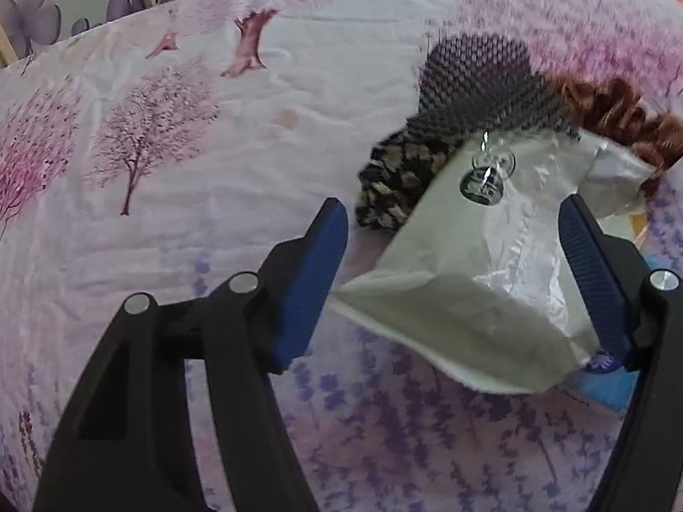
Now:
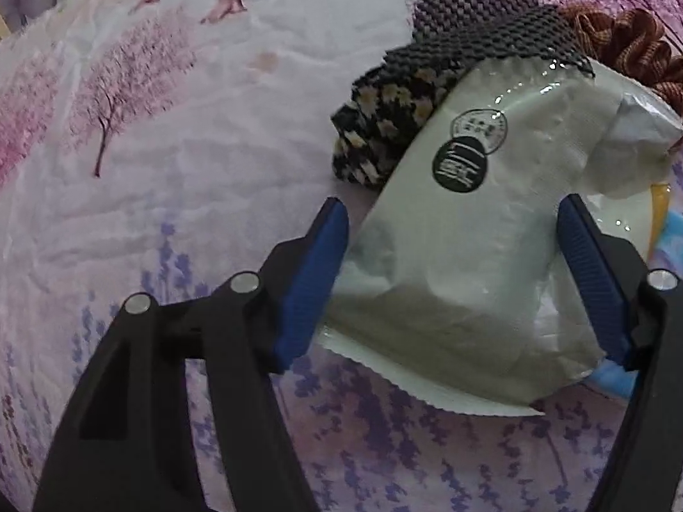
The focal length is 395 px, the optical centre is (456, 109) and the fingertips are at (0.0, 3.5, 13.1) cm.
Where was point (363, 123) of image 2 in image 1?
[387, 176]
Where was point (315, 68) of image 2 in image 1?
[332, 127]
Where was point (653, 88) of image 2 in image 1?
[629, 147]
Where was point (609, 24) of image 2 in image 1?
[591, 92]
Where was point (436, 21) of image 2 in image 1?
[440, 87]
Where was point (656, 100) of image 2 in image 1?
[628, 162]
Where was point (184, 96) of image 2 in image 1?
[209, 146]
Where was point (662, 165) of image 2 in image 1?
[638, 200]
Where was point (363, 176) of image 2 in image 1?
[390, 218]
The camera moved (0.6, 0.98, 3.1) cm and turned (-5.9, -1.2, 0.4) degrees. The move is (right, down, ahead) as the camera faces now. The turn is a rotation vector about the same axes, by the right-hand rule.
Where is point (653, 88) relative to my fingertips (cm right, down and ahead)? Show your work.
Match in image 1: (629, 147)
Lens distortion: too large to triangulate
Estimated depth: about 16.9 cm
Right of the camera: about 9.3 cm
Down from the camera: about -1.0 cm
Offset = (right, down, depth) - fingertips = (9.3, -1.0, 16.9) - (0.0, 3.5, 13.1) = (9.3, -4.5, 3.8) cm
Between the fingers? no
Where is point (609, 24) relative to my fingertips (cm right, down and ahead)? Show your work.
Match in image 1: (591, 92)
Lens distortion: too large to triangulate
Estimated depth: about 18.7 cm
Right of the camera: about 7.8 cm
Down from the camera: about -4.4 cm
Offset = (right, down, depth) - fingertips = (7.8, -4.4, 18.7) - (0.0, 3.5, 13.1) = (7.8, -7.9, 5.6) cm
Between the fingers? no
